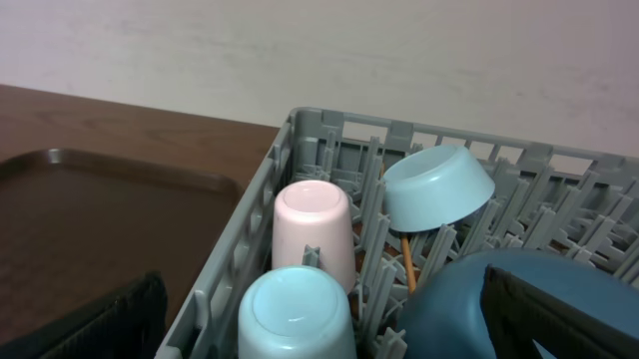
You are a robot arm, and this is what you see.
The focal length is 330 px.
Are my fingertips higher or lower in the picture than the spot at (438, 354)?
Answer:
Higher
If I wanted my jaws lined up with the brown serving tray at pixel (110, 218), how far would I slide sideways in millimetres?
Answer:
Left: 226 millimeters
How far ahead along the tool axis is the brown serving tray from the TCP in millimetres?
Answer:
227 millimeters
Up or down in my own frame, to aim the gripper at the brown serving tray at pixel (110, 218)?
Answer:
Down
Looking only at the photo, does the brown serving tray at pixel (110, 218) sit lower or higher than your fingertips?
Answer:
Higher
